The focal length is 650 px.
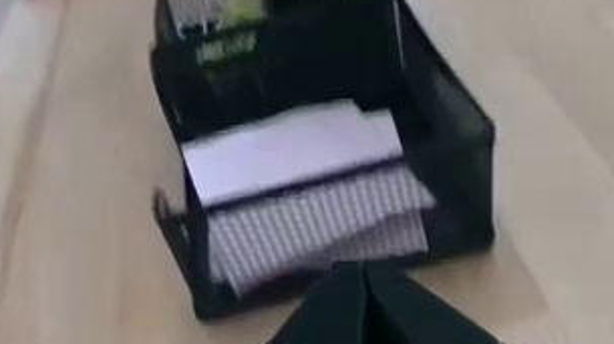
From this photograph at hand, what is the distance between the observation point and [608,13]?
31.3cm

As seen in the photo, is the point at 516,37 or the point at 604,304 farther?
the point at 516,37

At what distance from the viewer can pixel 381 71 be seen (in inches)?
10.77

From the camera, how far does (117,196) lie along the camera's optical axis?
27.7 centimetres

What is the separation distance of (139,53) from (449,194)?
0.744 feet

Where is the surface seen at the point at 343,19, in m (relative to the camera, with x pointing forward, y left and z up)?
(0.260, -0.014, 0.061)

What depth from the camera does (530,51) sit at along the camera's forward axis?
0.987ft

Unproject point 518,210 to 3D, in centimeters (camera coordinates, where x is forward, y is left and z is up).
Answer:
(23.2, -7.5, -1.4)

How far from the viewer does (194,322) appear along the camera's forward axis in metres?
0.220

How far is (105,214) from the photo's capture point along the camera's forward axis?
269mm

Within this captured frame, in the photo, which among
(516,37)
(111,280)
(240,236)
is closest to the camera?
(240,236)

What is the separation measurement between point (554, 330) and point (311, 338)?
0.144 meters

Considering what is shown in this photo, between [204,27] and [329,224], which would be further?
[204,27]

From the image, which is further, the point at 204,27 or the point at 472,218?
the point at 204,27

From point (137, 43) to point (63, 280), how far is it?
175mm

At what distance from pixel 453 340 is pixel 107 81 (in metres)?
0.309

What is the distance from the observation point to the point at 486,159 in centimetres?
19.4

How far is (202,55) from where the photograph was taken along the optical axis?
26.4cm

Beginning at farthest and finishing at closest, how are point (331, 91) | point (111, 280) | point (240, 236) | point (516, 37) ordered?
point (516, 37) > point (331, 91) > point (111, 280) > point (240, 236)

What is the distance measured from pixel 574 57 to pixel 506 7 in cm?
5.6

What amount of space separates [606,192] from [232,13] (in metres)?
0.190

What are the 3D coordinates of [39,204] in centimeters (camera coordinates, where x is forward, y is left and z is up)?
(28.1, 11.7, -1.4)

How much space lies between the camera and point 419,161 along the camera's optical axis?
0.190 meters
